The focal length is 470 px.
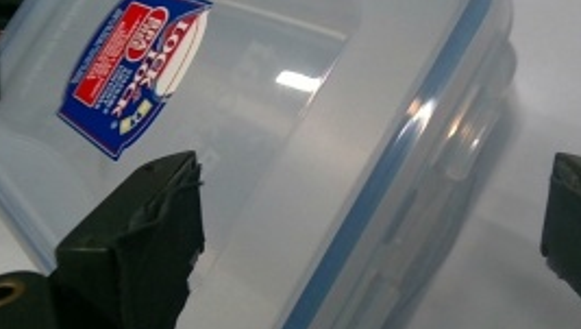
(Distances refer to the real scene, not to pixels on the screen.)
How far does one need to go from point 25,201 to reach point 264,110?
0.292 feet

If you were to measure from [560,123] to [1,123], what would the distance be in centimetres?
19.5

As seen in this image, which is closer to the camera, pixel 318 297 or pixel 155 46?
pixel 318 297

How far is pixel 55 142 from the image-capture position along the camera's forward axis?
0.514ft

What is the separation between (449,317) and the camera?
0.477 ft

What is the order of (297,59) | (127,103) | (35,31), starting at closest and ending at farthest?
(297,59)
(127,103)
(35,31)

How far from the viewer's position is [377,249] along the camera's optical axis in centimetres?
9.6

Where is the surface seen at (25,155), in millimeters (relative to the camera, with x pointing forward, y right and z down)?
(165, -88, -3)

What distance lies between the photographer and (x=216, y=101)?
12.5cm

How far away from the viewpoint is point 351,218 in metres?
0.095

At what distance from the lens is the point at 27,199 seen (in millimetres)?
155

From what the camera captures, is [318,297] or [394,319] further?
[394,319]

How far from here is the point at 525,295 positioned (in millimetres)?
136

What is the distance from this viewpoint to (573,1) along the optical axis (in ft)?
0.503

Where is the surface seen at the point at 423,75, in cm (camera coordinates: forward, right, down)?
(9.7, 2.8, -1.9)

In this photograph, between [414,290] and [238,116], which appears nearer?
[238,116]

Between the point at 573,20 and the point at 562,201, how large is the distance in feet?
0.326

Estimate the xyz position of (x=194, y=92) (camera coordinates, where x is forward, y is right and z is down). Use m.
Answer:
(0.130, -0.025, -0.019)

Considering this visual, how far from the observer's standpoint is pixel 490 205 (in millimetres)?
149

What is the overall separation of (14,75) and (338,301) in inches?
6.36

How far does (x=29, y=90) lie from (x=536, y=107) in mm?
178

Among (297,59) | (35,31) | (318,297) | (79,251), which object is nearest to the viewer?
(79,251)

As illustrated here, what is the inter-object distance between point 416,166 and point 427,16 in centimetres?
3.5
